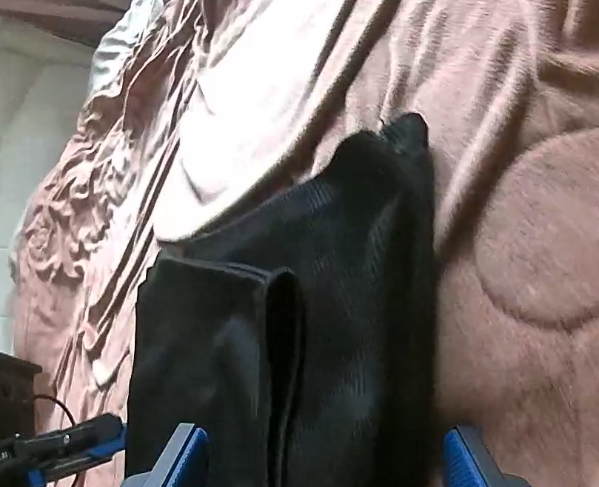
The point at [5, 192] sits 130.5 cm from the camera.
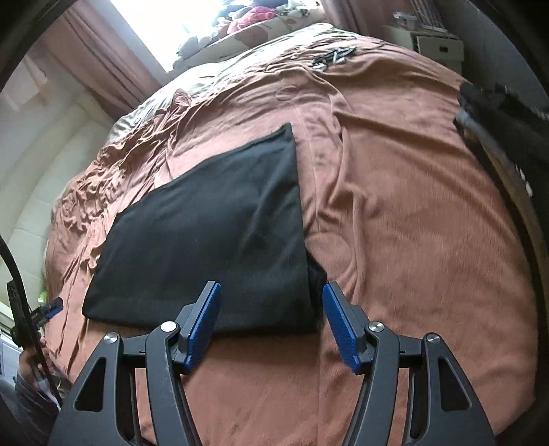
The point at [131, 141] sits 73.1 cm from the camera.
